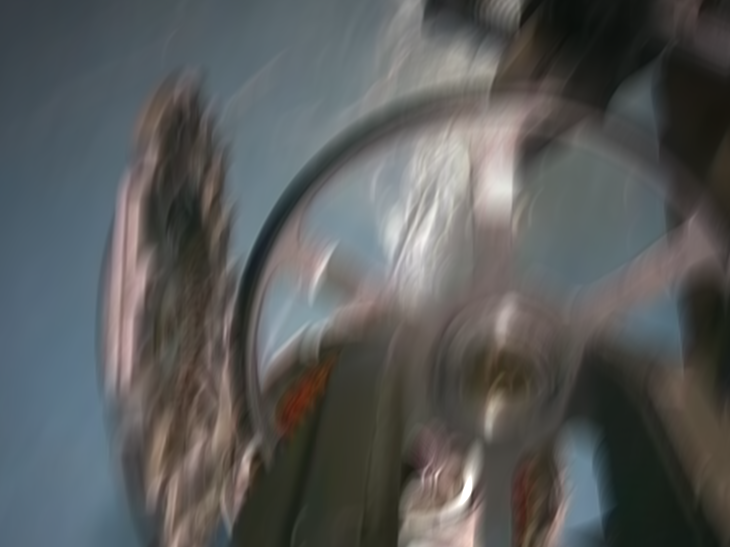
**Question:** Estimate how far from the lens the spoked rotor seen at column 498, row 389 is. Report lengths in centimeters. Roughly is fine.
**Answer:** around 9 centimeters

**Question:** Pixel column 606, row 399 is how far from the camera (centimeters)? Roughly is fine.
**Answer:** around 8 centimeters

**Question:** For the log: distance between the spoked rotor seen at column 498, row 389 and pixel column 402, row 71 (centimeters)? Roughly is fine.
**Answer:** around 34 centimeters

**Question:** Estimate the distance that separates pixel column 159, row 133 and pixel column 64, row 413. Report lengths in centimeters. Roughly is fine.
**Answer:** around 13 centimeters

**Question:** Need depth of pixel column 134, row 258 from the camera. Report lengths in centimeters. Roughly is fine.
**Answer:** around 10 centimeters

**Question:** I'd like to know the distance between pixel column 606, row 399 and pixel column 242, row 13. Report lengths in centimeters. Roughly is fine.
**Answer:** around 40 centimeters

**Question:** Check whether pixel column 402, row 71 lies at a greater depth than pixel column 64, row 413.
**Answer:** yes

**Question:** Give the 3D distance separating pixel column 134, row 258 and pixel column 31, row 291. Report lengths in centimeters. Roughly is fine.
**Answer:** around 16 centimeters

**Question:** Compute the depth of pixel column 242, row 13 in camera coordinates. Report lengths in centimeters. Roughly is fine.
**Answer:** around 42 centimeters

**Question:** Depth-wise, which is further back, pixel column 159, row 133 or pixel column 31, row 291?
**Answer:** pixel column 31, row 291

